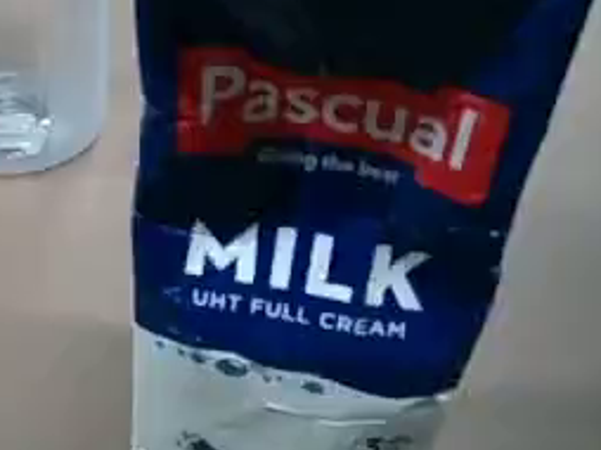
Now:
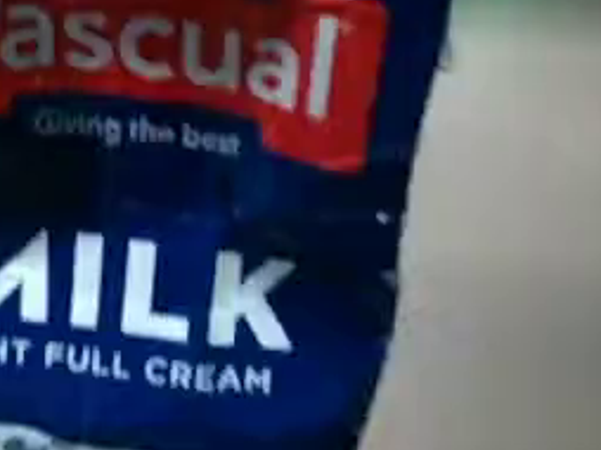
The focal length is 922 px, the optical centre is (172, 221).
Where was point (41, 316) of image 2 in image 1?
[249, 279]
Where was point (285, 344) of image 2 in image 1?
[417, 307]
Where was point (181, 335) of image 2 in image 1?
[346, 297]
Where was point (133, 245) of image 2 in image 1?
[317, 236]
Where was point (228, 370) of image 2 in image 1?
[377, 322]
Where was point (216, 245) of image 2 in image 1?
[375, 239]
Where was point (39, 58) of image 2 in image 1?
[266, 114]
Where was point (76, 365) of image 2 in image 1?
[272, 314]
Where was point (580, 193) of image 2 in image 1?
out of view
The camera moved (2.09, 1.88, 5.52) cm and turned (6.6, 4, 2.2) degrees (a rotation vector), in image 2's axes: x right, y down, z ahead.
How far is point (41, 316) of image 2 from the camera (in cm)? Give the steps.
In image 1: (249, 279)
Lens distortion: small
Without the rotation = (249, 279) rotated by (-6.6, -4, -2.2) degrees = (189, 385)
Parallax in x = 189 - 41 = 148 px
Pixels from centre = 189 - 172 = 17 px
Depth = (focal length × move right - pixels from centre × move ahead) / parallax = (922 × 2.09 - 17 × 5.52) / 148 = (1926.98 - 93.84) / 148 = 1833.14 / 148 = 12.4 cm
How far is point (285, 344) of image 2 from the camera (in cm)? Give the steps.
In image 1: (417, 307)
Lens distortion: small
Without the rotation = (417, 307) rotated by (-6.6, -4, -2.2) degrees = (358, 405)
Parallax in x = 358 - 285 = 73 px
Pixels from centre = 358 - 172 = 186 px
Depth = (focal length × move right - pixels from centre × move ahead) / parallax = (922 × 2.09 - 186 × 5.52) / 73 = (1926.98 - 1026.72) / 73 = 900.26 / 73 = 12.3 cm
